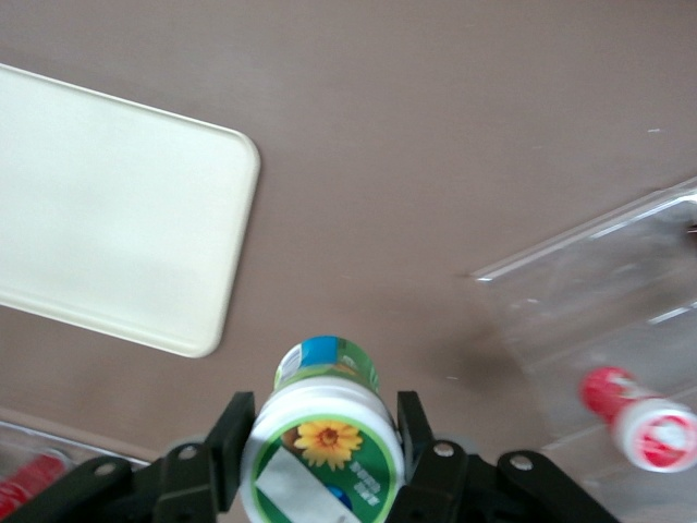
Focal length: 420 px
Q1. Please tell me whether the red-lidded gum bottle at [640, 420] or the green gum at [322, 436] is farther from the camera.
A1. red-lidded gum bottle

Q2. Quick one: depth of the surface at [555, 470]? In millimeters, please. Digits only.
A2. 96

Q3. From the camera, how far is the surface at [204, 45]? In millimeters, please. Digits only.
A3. 449

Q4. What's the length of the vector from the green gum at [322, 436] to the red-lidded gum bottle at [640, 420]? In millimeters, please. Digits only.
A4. 304

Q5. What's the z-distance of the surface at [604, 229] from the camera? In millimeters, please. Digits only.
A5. 464

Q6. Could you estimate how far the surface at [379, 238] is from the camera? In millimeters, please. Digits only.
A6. 477

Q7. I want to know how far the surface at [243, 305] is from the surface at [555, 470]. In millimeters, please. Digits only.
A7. 438

